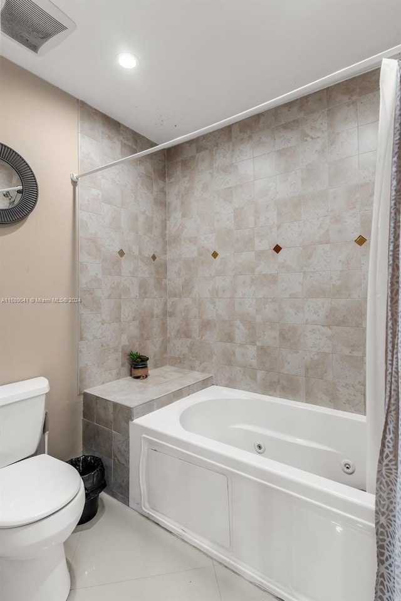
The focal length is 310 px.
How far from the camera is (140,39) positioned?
164 cm

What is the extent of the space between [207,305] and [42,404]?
1.37 m

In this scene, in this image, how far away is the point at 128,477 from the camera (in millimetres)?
1878

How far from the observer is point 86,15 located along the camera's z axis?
1.50 metres

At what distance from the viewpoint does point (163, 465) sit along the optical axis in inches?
67.1

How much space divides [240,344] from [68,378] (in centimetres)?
125

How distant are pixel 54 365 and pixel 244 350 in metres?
1.33

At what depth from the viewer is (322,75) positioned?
6.35ft

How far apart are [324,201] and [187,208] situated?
1.16 m

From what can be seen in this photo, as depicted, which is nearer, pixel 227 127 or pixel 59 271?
pixel 59 271

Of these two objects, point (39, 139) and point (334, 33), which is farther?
point (39, 139)

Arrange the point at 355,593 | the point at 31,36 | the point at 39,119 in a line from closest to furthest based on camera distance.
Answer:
the point at 355,593, the point at 31,36, the point at 39,119

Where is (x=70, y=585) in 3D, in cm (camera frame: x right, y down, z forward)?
(-58, 126, 138)

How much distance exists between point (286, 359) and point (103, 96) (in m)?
2.19

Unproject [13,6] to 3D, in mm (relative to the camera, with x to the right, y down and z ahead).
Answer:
(-850, -1337, 1419)

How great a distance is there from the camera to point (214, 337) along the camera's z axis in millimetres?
2553

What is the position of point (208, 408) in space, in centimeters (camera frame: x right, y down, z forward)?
(6, 76, 221)

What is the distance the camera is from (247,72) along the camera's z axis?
6.25ft

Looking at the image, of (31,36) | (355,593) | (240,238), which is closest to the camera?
(355,593)

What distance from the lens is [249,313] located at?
2354 millimetres

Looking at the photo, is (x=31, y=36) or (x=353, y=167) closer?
(x=31, y=36)

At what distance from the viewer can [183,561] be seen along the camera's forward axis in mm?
1524

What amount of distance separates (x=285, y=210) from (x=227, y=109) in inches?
34.4
